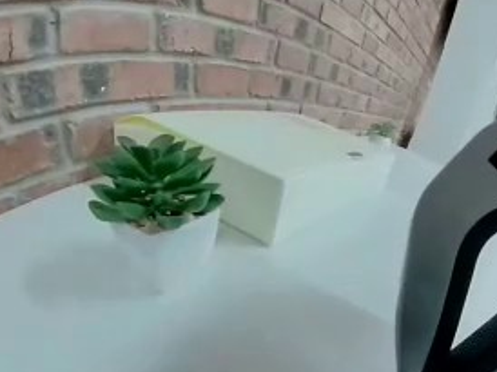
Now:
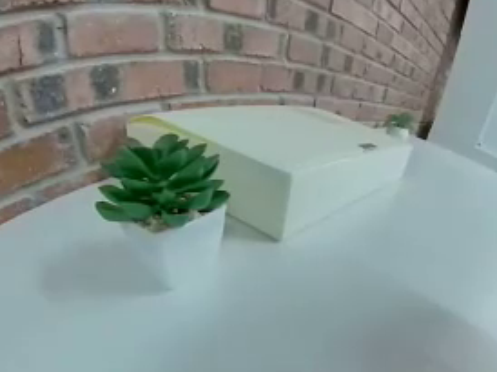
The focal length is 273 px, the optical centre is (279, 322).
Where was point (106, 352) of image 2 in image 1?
[96, 358]
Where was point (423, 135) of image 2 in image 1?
[404, 144]
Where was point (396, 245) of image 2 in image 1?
[383, 252]
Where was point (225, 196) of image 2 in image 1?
[220, 200]
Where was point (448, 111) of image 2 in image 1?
[428, 121]
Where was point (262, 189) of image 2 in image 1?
[253, 194]
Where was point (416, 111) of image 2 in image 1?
[397, 120]
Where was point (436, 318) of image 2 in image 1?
hidden
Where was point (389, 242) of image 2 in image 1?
[375, 248]
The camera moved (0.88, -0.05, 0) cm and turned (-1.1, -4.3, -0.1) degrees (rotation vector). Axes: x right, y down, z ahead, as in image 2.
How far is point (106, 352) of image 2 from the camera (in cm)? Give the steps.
Match in image 1: (96, 358)
Lens distortion: too large to triangulate
Depth by eye ≈ 13.5 cm
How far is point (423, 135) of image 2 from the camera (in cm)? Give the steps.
Match in image 1: (404, 144)
Lens distortion: too large to triangulate
Depth by eye ≈ 124.3 cm
